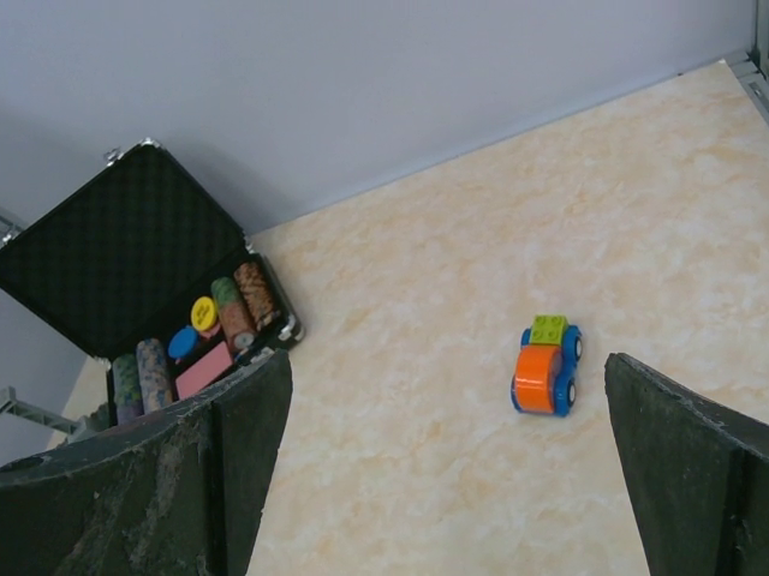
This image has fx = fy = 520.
Q1. Estimate the straight-line distance from the gripper tips to the blue-orange toy at (543, 389). Measure in cm. No need to be exact. Tell me briefly.
A1. About 34 cm.

